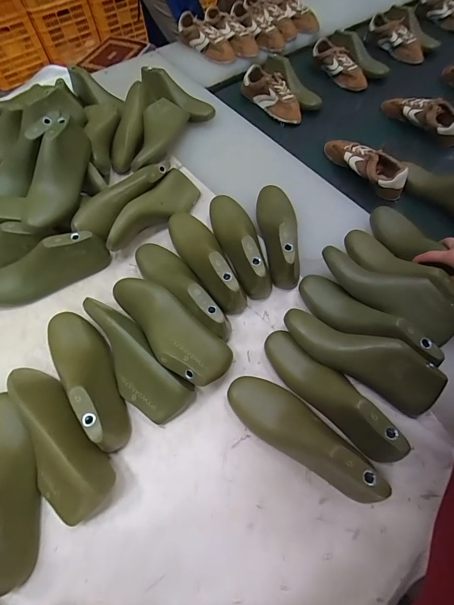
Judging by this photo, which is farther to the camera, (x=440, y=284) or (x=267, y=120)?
(x=267, y=120)

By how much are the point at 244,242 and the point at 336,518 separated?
1.343 feet

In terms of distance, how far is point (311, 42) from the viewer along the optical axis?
1064mm

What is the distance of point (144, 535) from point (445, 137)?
1.068 metres

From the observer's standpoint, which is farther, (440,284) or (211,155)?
(211,155)

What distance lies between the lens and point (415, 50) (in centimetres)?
102.8

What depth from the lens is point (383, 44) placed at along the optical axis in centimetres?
105.4

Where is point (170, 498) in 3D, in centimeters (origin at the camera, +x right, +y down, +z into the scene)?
(-7.8, 26.7, 44.0)

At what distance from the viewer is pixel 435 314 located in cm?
46.1

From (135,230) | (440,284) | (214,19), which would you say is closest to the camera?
(440,284)

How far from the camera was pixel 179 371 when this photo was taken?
1.480ft

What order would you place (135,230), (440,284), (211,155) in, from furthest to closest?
(211,155) > (135,230) > (440,284)

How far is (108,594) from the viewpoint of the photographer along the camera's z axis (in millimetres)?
399

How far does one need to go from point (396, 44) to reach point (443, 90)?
0.244 metres

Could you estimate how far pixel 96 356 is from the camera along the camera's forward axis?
486mm

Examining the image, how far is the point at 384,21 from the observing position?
103.9 centimetres

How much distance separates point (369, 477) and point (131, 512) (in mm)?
312

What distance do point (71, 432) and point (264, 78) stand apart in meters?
0.984

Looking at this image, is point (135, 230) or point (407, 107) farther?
point (407, 107)

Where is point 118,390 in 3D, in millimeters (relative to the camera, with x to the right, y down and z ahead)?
(-163, 132, 480)

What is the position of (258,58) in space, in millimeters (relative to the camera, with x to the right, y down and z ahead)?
(98, -754, 937)

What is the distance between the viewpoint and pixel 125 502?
44.0 cm

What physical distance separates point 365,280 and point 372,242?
101 millimetres
